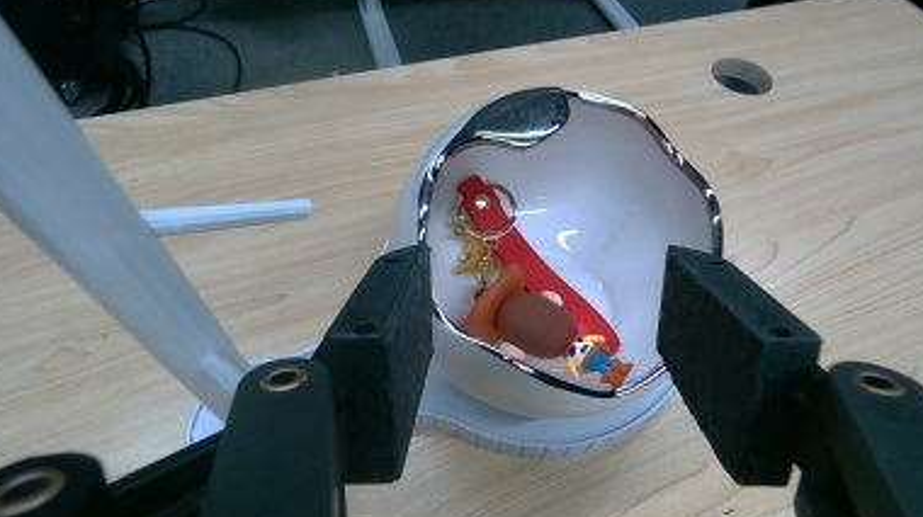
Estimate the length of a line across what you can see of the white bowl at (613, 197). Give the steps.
Actual span ≈ 13.5 cm
Edges: (489, 401), (611, 99)
Span in the image = √((611 − 489)² + (401 − 99)²) = 326 px
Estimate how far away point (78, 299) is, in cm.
26.7
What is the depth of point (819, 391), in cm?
6.9
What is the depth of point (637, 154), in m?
0.239
